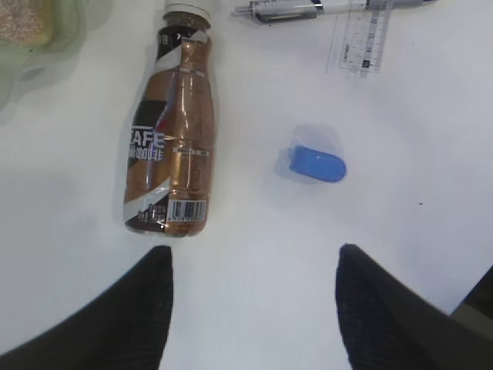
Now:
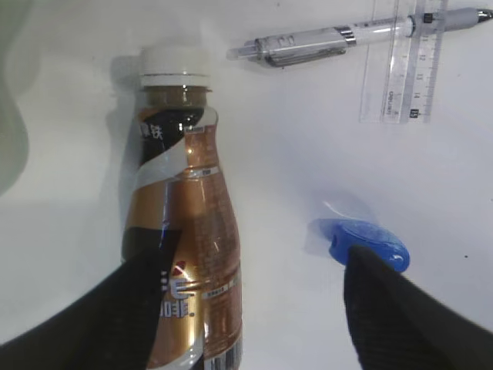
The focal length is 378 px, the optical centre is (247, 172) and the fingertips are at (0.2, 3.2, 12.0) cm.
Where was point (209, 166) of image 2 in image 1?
[197, 69]
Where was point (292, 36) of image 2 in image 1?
[275, 0]
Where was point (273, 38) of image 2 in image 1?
[262, 2]
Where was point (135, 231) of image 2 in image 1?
[142, 102]
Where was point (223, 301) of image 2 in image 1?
[189, 160]
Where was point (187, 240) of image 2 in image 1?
[171, 108]
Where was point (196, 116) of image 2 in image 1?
[193, 32]
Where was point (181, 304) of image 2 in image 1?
[159, 151]
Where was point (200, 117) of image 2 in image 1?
[194, 33]
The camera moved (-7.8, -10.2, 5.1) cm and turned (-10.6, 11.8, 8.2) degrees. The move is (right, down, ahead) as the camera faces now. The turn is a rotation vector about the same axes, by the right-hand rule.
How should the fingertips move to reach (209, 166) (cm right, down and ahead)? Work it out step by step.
In image 1: (197, 69)
Lens distortion: small
With the camera's turn undone = (197, 69) rotated by (10.6, -11.8, -8.2) degrees = (86, -4)
Shift in y = -4 - 166 = -170 px
Pixels from centre = -4 - 172 = -176 px
Depth = (focal length * move down - pixels from centre * move ahead) / shift = (378 * (-10.2) - (-176) * 5.1) / (-170) = (-3855.6 - (-897.6)) / (-170) = -2958 / (-170) = 17.4 cm
Right of the camera = (x - centre x) * depth / focal length = (209 - 247) * 17.4 / 378 = -1.7 cm
Down from the camera = (y - centre y) * depth / focal length = (166 - 172) * 17.4 / 378 = -0.3 cm
From the fingertips = (right, down, depth) - fingertips = (-1.7, -0.3, 17.4) - (0.2, 3.2, 12.0) = (-1.9, -3.5, 5.4) cm
Between the fingers? no
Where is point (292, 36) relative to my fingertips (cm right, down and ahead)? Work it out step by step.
In image 1: (275, 0)
Lens distortion: small
With the camera's turn undone = (275, 0) rotated by (10.6, -11.8, -8.2) degrees = (162, -93)
Shift in x = 162 - 292 = -130 px
Pixels from centre = 162 - 247 = -85 px
Depth = (focal length * move right - pixels from centre * move ahead) / shift = (378 * (-7.8) - (-85) * 5.1) / (-130) = (-2948.4 - (-433.5)) / (-130) = -2514.9 / (-130) = 19.3 cm
Right of the camera = (x - centre x) * depth / focal length = (292 - 247) * 19.3 / 378 = 2.3 cm
Down from the camera = (y - centre y) * depth / focal length = (36 - 172) * 19.3 / 378 = -6.9 cm
From the fingertips = (right, down, depth) - fingertips = (2.3, -6.9, 19.3) - (0.2, 3.2, 12.0) = (2.1, -10.1, 7.3) cm
Between the fingers? no
